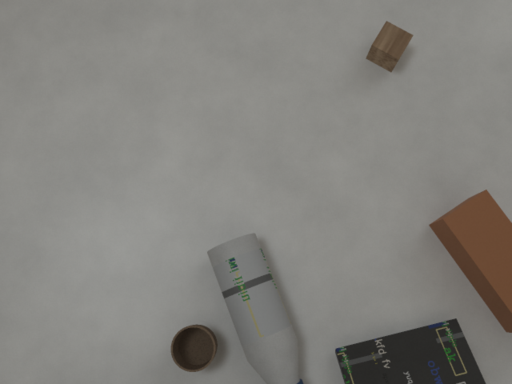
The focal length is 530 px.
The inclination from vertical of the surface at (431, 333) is 67 deg.
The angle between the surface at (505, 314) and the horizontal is 90 deg.
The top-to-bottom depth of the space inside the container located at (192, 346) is 2.9 cm.
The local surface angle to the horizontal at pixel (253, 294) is 5 deg.
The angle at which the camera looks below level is 79 deg.
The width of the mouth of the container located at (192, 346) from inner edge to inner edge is 3.6 cm.
